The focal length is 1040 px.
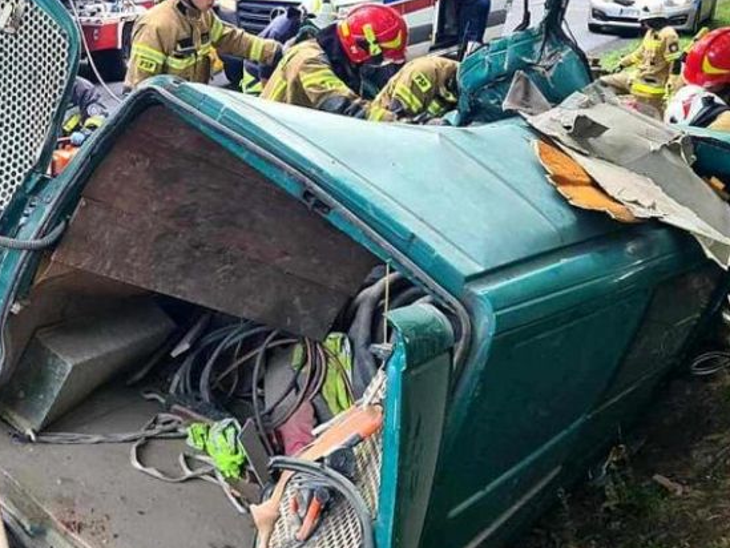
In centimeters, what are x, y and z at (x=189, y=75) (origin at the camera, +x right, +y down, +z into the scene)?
(-106, -120, 619)

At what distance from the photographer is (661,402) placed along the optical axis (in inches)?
164

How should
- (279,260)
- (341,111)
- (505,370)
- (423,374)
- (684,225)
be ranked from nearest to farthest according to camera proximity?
1. (423,374)
2. (505,370)
3. (684,225)
4. (279,260)
5. (341,111)

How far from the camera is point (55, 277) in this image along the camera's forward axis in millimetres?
2969

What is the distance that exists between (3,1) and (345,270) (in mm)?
1353

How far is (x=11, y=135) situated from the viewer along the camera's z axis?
296 centimetres

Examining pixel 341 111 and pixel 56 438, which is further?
pixel 341 111

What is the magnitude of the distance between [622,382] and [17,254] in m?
1.80

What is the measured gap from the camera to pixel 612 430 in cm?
350

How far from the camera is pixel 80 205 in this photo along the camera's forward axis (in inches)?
112

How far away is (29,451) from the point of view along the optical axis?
299 centimetres

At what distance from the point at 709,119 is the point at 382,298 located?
2.46m

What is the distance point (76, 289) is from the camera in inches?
125

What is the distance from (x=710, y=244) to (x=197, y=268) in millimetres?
1536

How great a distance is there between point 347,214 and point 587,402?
109 centimetres

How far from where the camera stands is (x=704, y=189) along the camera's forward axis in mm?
3345

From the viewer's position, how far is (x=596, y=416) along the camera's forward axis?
3.18 meters

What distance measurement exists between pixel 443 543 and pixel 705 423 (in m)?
1.89

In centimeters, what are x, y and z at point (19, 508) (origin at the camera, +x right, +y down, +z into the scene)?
(-93, 63, 274)

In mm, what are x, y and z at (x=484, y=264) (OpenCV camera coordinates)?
(253, -22, 2270)

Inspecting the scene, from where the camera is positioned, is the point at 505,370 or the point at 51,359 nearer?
the point at 505,370

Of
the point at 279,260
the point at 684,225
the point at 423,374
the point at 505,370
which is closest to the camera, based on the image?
the point at 423,374

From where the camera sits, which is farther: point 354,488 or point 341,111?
point 341,111
